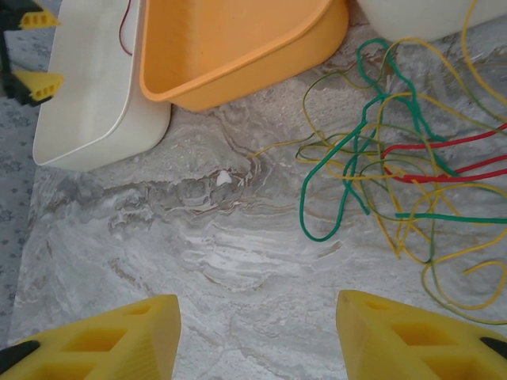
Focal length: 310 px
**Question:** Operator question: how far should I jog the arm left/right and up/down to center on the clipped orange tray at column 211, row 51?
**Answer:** Jog 5.6 cm left and 6.4 cm up.

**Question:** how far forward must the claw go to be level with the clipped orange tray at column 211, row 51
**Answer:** 37.6 cm ahead.

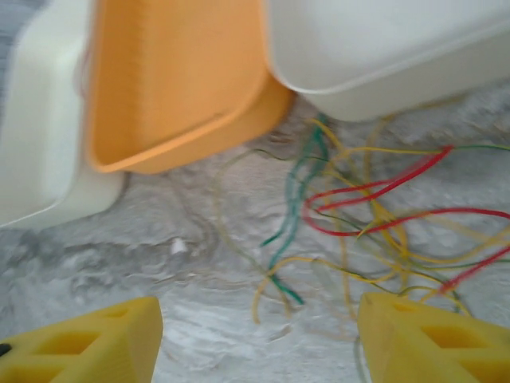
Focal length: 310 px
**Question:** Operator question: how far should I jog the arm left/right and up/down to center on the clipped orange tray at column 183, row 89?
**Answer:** Jog 9.0 cm left and 2.2 cm up.

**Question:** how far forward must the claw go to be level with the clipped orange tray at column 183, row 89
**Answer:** 33.4 cm ahead.

